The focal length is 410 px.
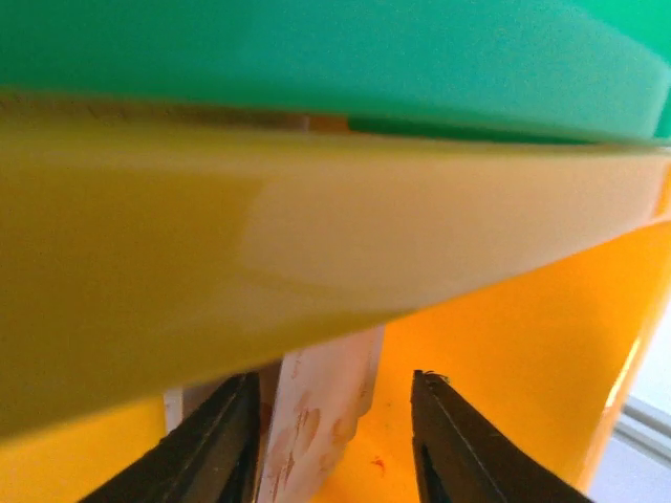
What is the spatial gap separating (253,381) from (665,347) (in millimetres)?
338

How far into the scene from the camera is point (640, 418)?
345 mm

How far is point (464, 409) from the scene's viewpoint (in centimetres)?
7.3

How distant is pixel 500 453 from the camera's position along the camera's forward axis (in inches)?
2.34

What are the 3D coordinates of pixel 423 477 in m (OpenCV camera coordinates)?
(0.019, 0.048, 0.086)

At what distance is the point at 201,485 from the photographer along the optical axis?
0.063 m

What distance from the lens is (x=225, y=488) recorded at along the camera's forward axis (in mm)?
78

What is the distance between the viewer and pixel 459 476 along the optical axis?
0.065 metres

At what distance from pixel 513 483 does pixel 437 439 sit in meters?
0.025

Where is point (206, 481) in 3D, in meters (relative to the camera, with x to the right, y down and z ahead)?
(-0.020, 0.037, 0.065)

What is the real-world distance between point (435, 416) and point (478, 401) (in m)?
0.049

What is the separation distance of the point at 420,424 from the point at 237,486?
0.040m

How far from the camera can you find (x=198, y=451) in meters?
0.062

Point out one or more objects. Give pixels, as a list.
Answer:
- upright whitish plastic card (316, 441)
- orange plastic tray (503, 347)

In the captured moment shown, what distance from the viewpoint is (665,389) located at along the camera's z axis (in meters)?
0.323
